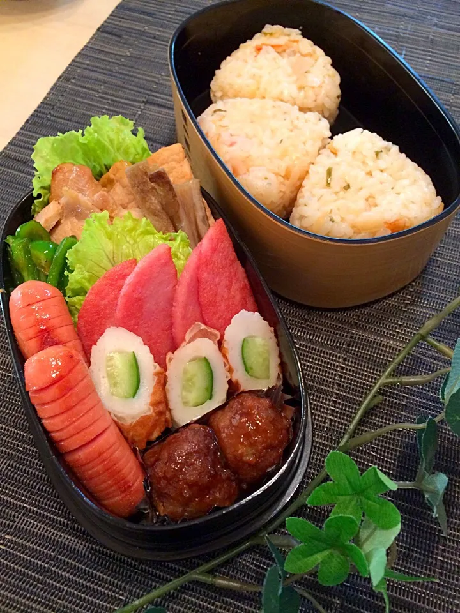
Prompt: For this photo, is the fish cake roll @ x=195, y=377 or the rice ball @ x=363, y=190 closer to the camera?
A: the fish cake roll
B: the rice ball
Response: A

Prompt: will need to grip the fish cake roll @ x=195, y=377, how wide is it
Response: 2.3 cm

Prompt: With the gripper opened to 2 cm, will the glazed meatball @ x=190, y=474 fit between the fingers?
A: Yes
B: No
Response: B

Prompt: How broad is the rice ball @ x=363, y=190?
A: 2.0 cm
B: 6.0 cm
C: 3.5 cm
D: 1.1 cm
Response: B

